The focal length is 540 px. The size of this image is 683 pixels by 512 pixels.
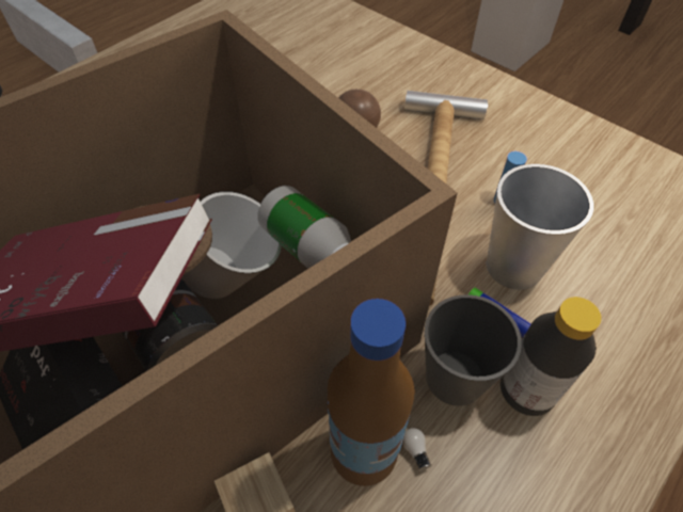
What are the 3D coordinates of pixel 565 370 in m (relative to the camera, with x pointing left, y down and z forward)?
(-0.175, 0.090, 0.426)

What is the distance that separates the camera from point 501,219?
52.0 cm

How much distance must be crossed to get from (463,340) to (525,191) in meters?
0.169

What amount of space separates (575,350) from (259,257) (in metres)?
0.293

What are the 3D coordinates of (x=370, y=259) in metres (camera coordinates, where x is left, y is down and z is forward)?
(-0.019, 0.002, 0.353)

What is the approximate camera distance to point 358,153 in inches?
16.86

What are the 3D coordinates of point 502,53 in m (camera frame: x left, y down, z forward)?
(-0.637, -0.802, 2.159)

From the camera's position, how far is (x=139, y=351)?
0.481m

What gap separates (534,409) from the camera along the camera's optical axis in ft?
1.612

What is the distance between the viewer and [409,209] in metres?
0.363

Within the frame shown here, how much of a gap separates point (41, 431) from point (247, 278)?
20.6 centimetres

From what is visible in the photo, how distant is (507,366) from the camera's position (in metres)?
0.443

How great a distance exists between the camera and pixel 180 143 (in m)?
0.563

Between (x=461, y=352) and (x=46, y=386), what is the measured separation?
0.369 meters

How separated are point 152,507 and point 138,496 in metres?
0.032

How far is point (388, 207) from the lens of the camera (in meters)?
0.433

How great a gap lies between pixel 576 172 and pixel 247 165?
414 millimetres

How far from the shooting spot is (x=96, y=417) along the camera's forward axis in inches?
10.99
